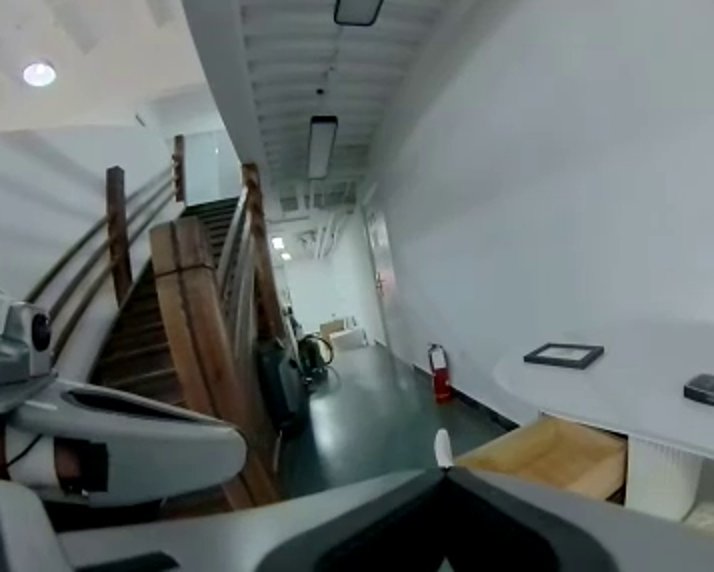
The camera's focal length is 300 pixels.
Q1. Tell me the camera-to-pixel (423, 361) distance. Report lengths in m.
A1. Maybe 2.83 metres.

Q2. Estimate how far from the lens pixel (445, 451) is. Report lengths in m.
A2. Pixel (445, 451) sits about 0.49 metres away.

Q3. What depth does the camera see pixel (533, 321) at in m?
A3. That's 1.17 metres.

